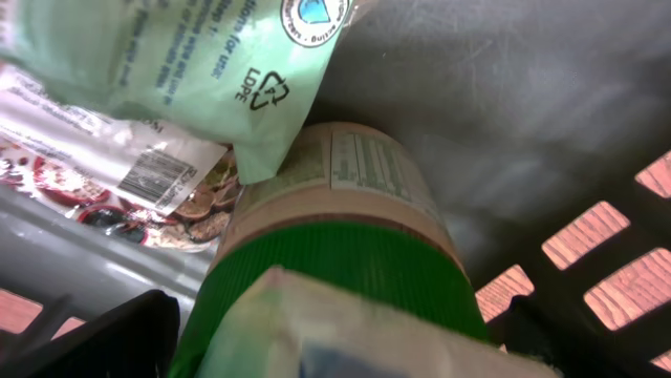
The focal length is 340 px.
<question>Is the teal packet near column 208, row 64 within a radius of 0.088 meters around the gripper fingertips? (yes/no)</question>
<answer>yes</answer>
